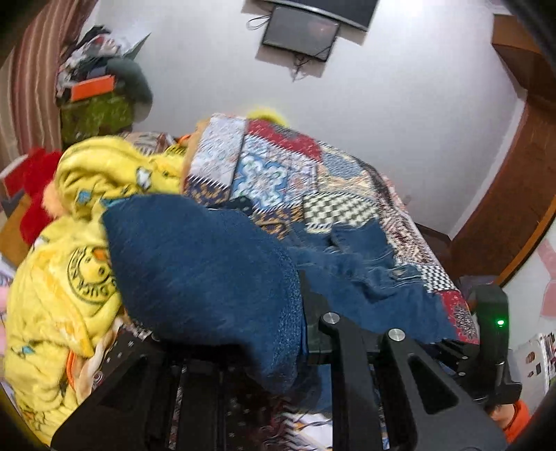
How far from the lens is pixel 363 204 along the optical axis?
484 millimetres

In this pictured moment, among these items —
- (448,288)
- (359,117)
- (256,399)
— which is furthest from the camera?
(359,117)

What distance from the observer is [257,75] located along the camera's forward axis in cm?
102.0

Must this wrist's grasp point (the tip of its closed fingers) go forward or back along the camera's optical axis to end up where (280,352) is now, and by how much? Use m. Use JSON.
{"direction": "back", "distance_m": 0.060}

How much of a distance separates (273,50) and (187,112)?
66.1cm

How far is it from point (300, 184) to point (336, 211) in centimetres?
13.8

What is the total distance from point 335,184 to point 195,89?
3.649 feet

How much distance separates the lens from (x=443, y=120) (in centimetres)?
107.0

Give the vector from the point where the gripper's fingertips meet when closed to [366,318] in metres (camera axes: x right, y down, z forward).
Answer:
(0.119, 0.093, 0.122)

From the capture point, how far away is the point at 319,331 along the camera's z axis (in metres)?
0.077

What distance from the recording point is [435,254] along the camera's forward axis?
1.546 metres

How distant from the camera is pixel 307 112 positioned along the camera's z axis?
1176 mm

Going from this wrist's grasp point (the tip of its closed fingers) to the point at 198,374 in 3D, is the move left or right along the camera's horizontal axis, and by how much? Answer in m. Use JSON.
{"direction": "left", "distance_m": 0.025}

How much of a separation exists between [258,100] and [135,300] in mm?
1329

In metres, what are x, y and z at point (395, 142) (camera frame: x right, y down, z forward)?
(0.819, -0.578, 1.251)

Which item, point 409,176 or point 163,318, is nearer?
point 163,318

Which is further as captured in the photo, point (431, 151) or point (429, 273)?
point (431, 151)

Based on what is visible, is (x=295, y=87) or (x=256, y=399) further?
(x=295, y=87)

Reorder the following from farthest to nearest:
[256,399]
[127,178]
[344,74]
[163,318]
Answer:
[344,74] > [127,178] > [256,399] > [163,318]

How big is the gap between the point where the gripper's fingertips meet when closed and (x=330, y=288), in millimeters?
161

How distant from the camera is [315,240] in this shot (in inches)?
14.99

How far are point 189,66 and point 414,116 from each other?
1.494 metres

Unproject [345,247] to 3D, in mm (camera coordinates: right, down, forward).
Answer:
(113, 38, 345)

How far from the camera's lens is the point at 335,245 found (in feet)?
1.157

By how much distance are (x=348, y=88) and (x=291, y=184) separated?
0.975 meters

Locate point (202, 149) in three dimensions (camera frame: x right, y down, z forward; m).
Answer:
(-0.167, -0.165, 0.428)

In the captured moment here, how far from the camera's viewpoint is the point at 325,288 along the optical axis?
0.873ft
